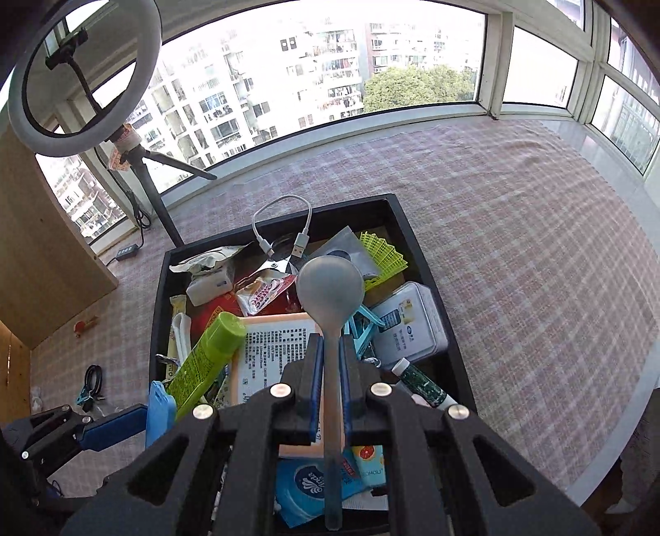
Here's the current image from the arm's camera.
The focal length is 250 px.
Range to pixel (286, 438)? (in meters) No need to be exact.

roughly 0.06 m

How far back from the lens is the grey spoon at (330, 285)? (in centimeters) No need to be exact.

roughly 14 cm

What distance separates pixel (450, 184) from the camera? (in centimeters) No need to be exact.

roughly 36 cm

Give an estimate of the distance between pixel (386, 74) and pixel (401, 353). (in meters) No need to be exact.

roughly 0.52 m

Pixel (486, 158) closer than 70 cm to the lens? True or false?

true

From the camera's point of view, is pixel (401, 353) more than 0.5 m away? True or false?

false

